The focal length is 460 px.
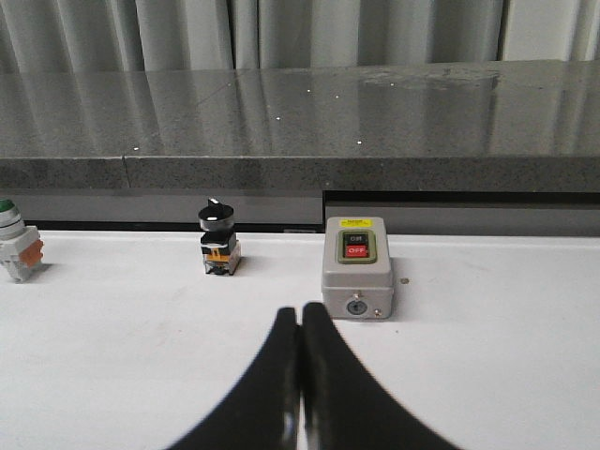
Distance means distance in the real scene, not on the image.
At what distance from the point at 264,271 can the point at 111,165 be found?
8.41 inches

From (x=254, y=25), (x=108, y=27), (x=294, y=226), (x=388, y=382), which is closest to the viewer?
(x=388, y=382)

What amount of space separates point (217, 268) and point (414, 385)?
0.224 meters

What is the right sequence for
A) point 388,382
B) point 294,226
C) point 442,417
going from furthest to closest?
1. point 294,226
2. point 388,382
3. point 442,417

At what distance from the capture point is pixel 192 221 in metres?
0.557

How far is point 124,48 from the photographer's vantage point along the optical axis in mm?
1094

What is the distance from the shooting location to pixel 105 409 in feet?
1.064

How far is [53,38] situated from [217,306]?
103.5 centimetres

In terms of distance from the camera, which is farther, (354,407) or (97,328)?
(97,328)

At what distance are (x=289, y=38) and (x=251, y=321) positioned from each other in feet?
2.712

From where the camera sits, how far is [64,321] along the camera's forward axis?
1.360 feet

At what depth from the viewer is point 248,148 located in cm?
53.5

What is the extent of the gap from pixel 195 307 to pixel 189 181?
0.527 feet

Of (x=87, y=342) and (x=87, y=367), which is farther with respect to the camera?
(x=87, y=342)

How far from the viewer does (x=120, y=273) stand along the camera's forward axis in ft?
1.582

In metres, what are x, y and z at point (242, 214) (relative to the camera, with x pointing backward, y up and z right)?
(-0.552, 0.000, -0.065)

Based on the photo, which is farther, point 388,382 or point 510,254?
point 510,254

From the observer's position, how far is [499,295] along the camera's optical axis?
421 millimetres

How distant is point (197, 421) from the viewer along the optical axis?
1.028 feet

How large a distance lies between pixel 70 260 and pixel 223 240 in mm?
187

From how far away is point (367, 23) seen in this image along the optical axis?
1035 millimetres

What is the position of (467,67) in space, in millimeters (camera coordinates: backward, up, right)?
(-971, 305, 355)

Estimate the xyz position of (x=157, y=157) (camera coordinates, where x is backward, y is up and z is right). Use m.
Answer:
(-0.518, 0.064, -0.155)
